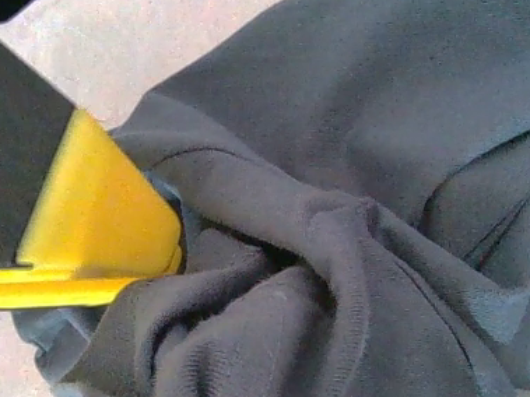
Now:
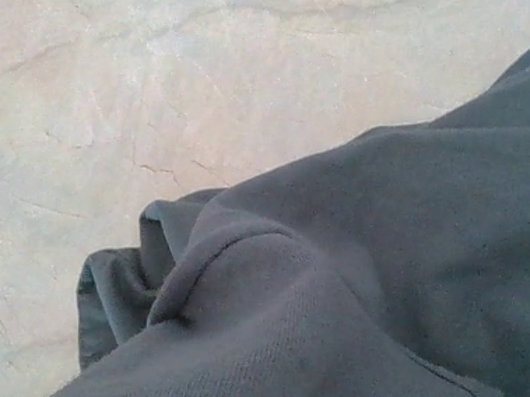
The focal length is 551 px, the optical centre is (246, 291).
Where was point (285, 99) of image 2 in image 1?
[163, 40]
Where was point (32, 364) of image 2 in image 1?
out of view
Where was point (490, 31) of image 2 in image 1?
out of view
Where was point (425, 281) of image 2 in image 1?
[286, 128]
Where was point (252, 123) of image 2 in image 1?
[137, 69]
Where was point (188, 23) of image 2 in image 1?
out of view
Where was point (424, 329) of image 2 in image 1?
[293, 169]
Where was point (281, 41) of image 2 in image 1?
out of view
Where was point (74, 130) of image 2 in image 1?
out of view
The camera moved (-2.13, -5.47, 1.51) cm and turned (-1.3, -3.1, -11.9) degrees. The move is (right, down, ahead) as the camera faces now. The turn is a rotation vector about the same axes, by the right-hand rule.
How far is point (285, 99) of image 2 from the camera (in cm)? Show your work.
Same point in image 1: (163, 40)
Lens distortion: small
Corrected for the turn = (163, 40) rotated by (1.3, 3.1, 11.9) degrees = (247, 17)
Shift in y = 17 - 99 = -82 px
Pixels from centre = 17 - 291 = -274 px
Depth = (focal length * move down - pixels from centre * move ahead) / shift = (551 * (-5.47) - (-274) * 1.51) / (-82) = (-3013.97 - (-413.74)) / (-82) = -2600.23 / (-82) = 31.7 cm
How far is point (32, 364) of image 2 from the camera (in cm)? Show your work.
Same point in image 1: out of view, so can't triangulate
Estimated depth: about 35.0 cm
